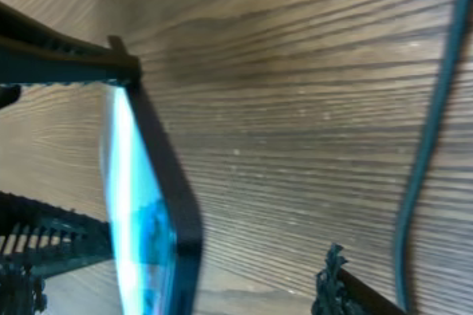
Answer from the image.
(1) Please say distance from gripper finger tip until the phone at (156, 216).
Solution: 16 millimetres
